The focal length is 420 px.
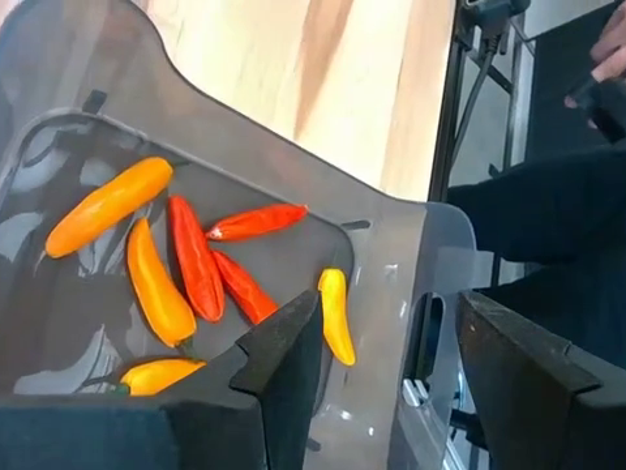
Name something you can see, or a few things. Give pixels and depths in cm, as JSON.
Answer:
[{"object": "grey basket", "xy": [94, 171], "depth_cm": 18.6}]

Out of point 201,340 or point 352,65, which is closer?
point 201,340

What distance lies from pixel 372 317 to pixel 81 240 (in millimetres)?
172

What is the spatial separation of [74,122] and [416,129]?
21.7 cm

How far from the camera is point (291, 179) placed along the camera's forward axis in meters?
0.23

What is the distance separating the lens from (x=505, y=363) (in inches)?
2.97

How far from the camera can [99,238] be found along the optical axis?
0.19m

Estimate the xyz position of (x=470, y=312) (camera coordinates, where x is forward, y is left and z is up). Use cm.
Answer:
(9.1, -3.5, -1.7)

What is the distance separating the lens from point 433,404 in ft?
0.94

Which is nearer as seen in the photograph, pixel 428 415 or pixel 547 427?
pixel 547 427

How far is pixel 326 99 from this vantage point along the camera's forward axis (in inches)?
10.22

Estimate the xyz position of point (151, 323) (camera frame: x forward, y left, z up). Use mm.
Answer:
(190, 69, -38)

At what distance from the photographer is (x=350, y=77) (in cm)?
27.2

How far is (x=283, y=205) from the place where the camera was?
231 millimetres

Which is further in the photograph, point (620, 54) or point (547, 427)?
point (620, 54)

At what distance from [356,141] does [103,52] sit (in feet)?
0.48

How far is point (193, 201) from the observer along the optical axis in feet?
0.69

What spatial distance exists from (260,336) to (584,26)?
2.49 m
